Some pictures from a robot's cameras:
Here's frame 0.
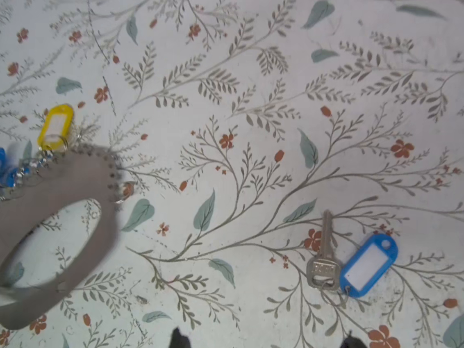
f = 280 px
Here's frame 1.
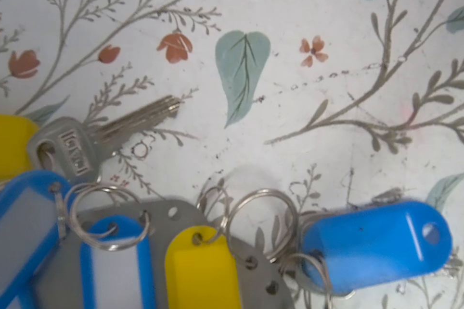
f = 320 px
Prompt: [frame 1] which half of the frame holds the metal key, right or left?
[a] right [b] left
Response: b

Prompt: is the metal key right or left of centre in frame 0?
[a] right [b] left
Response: a

